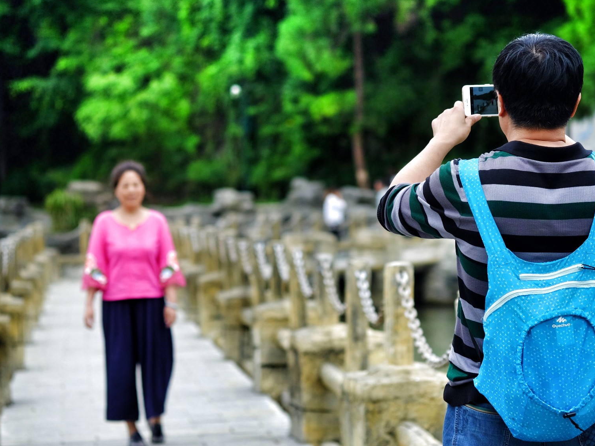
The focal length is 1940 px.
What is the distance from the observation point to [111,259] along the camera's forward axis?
481 inches

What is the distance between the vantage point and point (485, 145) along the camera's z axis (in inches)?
2234

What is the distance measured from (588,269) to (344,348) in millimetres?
8244

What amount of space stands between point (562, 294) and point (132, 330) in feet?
27.0

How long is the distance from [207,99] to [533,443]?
205 ft

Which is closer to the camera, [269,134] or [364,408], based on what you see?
[364,408]

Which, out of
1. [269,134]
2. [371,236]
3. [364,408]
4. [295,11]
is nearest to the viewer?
[364,408]

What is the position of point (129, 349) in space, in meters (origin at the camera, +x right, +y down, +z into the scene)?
(-1.05, 0.79, 12.12)

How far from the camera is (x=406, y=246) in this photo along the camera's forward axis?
41965 mm

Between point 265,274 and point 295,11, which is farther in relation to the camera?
point 295,11

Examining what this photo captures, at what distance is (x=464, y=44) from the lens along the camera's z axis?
56.5 meters

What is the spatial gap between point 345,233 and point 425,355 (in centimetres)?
3863

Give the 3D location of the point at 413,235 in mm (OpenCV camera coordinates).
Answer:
(288, 31, 4832)

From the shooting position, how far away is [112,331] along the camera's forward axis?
12.1 m

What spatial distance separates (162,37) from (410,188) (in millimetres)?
65907

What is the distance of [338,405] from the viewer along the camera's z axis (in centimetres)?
1276

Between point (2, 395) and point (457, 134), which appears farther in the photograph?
point (2, 395)

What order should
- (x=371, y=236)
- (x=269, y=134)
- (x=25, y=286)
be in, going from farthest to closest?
1. (x=269, y=134)
2. (x=371, y=236)
3. (x=25, y=286)

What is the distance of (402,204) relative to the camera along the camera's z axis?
4.59 m

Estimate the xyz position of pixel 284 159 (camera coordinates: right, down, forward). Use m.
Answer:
(-0.46, -2.17, 66.46)

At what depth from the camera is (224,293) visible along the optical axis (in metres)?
19.3

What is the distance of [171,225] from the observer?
43.3 metres

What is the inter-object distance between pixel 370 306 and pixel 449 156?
49.2 m
